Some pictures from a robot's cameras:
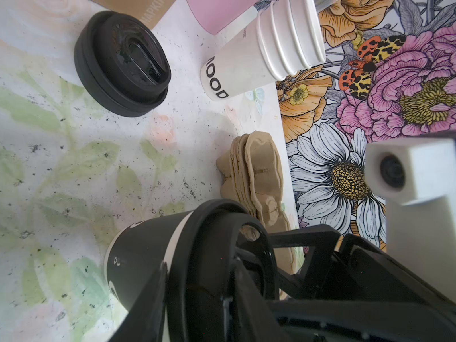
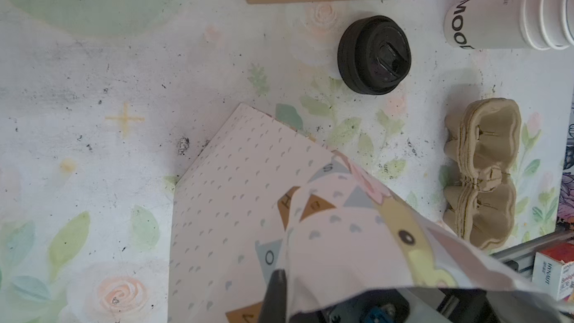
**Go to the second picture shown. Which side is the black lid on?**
right

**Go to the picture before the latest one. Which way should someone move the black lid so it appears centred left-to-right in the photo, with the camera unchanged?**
right

